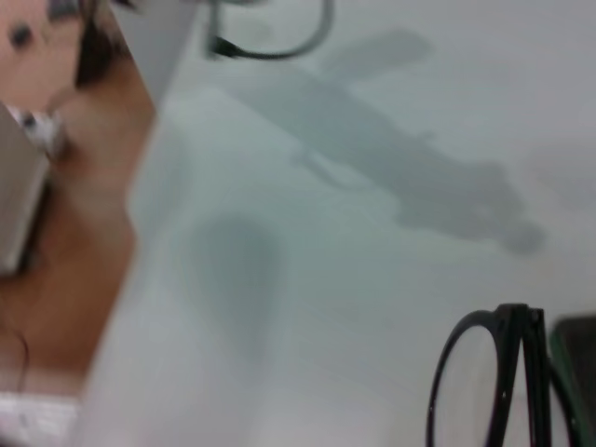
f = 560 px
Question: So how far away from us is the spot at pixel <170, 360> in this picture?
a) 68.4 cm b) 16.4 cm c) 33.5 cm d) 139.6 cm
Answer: c

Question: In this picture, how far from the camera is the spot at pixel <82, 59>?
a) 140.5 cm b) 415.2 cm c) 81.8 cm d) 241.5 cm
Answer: a

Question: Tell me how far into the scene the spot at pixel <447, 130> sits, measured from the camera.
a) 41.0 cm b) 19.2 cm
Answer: a

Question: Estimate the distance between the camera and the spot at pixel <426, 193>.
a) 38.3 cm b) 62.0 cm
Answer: a

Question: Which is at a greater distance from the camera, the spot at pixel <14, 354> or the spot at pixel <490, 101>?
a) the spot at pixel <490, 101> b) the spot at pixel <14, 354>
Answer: b

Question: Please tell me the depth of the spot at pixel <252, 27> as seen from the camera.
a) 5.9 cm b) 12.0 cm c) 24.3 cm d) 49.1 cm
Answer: d

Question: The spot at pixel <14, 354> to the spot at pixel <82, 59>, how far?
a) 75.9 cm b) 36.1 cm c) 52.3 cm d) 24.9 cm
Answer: a

